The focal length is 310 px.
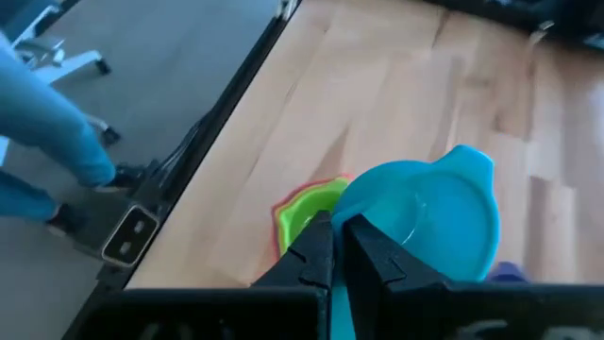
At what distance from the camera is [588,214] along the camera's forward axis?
299 millimetres

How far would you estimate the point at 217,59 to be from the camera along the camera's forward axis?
1454 mm

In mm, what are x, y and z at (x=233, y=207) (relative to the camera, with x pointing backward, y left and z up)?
(-288, 70, -34)

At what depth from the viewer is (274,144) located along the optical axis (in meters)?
0.319

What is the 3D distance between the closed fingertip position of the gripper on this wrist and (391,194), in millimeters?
22

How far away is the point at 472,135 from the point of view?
1.099 feet

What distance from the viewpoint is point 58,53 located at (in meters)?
1.021

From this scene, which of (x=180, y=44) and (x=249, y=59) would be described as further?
(x=180, y=44)

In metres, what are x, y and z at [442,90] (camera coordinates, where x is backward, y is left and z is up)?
(-0.362, -0.160, 0.096)

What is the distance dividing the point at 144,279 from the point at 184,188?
0.281 ft

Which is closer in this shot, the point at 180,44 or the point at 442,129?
the point at 442,129

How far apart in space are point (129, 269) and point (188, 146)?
0.125 meters

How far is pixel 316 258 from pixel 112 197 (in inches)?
8.70

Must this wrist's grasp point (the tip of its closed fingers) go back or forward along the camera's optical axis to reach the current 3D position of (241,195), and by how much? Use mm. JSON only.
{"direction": "forward", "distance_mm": 184}

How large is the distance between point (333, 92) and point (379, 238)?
0.966 ft

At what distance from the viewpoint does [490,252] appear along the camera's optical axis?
0.366 feet

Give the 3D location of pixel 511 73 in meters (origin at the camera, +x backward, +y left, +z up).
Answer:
(-0.379, -0.254, 0.122)

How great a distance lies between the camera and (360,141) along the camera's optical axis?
32.6cm

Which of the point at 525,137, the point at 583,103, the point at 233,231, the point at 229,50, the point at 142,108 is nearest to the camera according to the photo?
the point at 233,231

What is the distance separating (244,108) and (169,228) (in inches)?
5.80

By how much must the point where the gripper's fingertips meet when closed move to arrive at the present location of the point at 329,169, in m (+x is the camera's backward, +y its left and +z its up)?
(-0.201, -0.012, 0.020)

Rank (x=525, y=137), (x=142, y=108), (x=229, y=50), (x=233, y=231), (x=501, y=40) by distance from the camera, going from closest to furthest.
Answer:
(x=233, y=231) < (x=525, y=137) < (x=501, y=40) < (x=142, y=108) < (x=229, y=50)

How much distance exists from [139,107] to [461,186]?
146.4cm

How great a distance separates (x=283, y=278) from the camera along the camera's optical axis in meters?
0.060

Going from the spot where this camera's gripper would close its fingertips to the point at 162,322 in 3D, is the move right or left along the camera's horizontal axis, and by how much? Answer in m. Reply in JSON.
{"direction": "left", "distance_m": 0.027}

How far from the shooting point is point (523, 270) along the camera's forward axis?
273 mm
